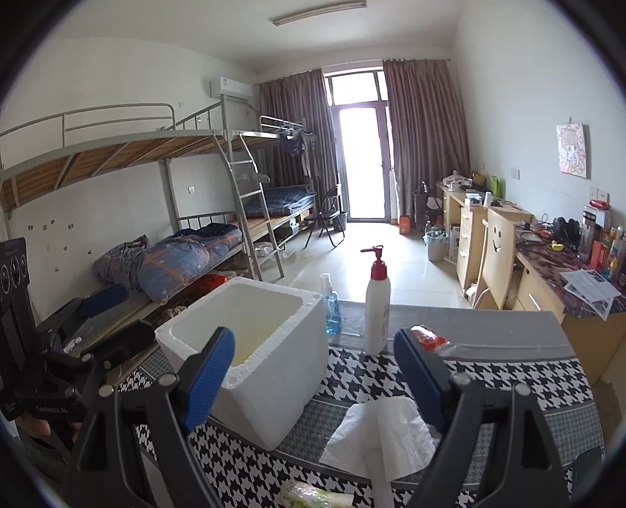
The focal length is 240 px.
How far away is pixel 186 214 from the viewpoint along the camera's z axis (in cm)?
258.3

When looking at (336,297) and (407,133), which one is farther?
(407,133)

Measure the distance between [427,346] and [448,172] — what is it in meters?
3.568

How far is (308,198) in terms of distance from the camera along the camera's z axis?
11.789 ft

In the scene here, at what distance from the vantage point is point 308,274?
2.471m

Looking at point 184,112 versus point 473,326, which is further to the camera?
point 184,112

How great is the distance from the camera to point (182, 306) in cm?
170.1

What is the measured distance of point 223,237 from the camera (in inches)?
75.13

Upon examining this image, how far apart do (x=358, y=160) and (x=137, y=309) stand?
3.640 meters

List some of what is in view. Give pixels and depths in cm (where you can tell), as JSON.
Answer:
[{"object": "green-white packet", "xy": [313, 498]}, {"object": "white tissue", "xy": [384, 434], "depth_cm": 23.2}, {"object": "blue spray bottle", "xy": [331, 309]}, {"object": "chair", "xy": [497, 258], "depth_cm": 92.1}, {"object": "bunk bed", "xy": [150, 147], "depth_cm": 140.4}]

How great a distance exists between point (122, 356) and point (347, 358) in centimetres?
37.7

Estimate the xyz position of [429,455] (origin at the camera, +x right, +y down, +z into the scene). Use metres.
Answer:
(0.142, 0.233, 0.199)

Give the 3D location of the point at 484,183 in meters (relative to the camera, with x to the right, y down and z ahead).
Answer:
(2.018, -0.981, 2.186)

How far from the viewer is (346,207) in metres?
3.958

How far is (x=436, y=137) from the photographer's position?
2.859 meters

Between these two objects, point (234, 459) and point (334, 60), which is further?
point (334, 60)

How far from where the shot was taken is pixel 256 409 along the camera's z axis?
0.212 m

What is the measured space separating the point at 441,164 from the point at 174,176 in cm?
363.6
